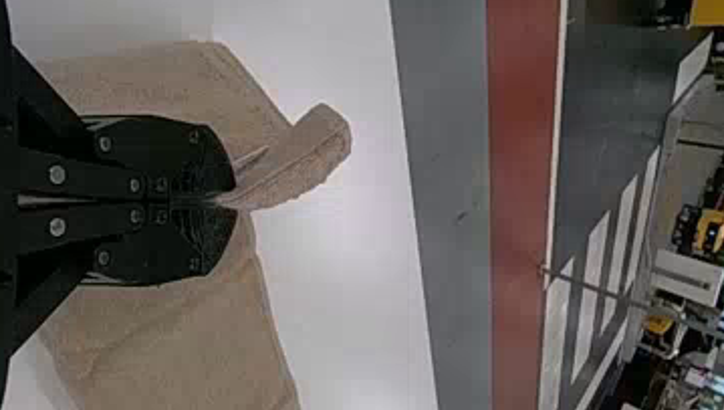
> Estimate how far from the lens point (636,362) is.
245.2 inches.
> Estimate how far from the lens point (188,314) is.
15.7 inches.
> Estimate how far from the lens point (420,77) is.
71.8 inches.
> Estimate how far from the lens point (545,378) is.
164.0 inches.
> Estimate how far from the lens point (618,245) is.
196.5 inches.
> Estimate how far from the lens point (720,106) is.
284.0 inches.
